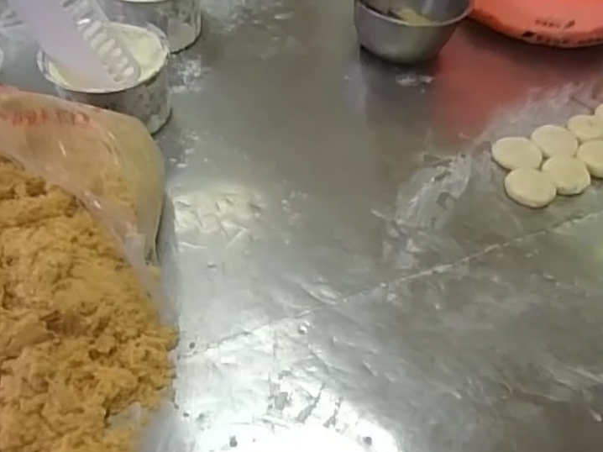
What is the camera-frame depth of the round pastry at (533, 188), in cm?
66.1
